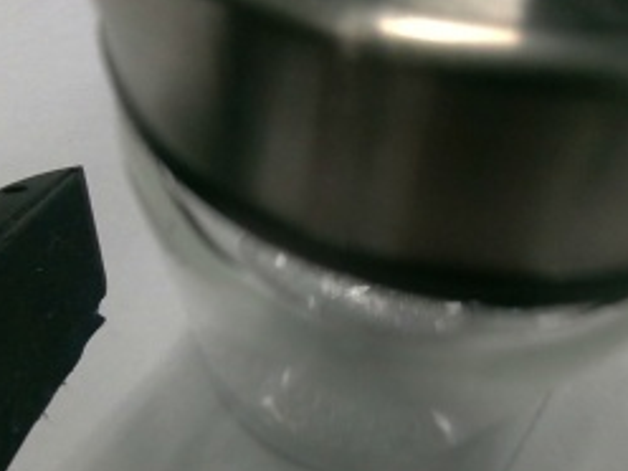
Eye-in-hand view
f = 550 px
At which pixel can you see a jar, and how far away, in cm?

(363, 365), 10.4 cm

